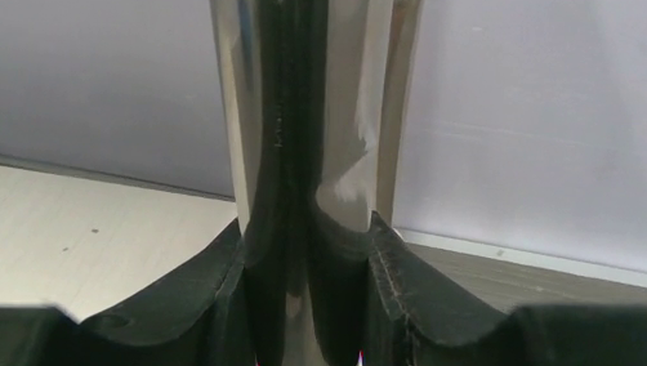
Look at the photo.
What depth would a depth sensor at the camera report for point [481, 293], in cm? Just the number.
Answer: 40.2
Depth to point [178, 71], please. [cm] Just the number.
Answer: 42.0
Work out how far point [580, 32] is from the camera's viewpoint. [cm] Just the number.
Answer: 32.5
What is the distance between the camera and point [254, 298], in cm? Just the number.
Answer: 10.5
